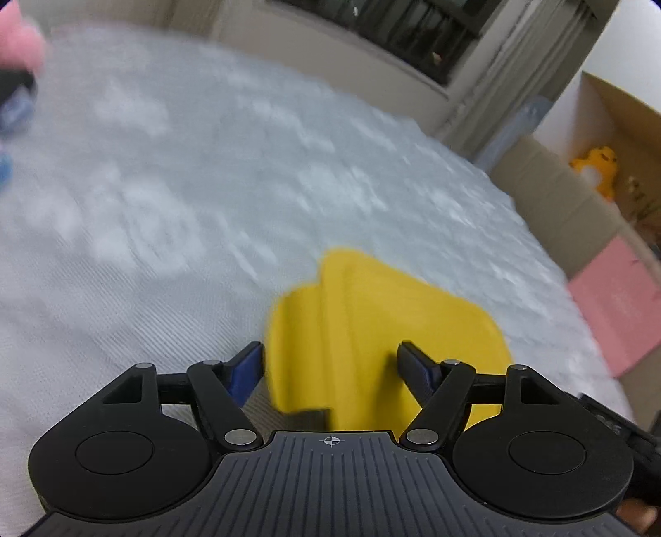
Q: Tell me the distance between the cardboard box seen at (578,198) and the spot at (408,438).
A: Roughly 131.5 cm.
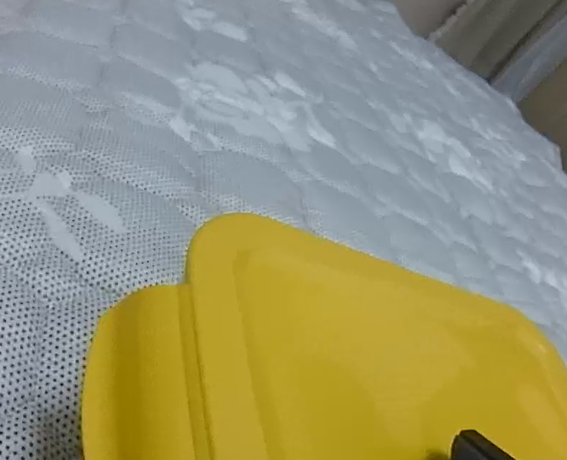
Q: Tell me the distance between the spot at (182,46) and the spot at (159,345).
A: Roughly 35.4 cm.
